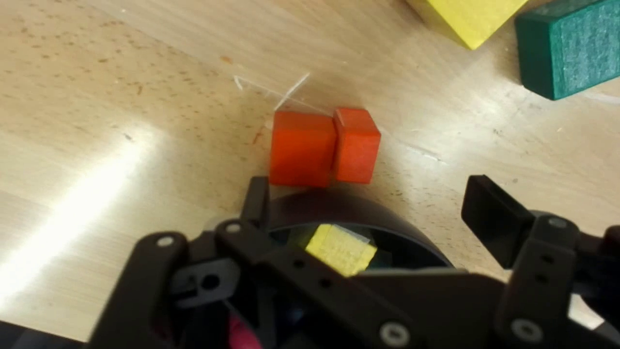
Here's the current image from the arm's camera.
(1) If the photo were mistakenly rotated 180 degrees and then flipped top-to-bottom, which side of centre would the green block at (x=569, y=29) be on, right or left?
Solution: left
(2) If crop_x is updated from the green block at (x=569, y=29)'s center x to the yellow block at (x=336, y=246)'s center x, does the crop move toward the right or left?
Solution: left
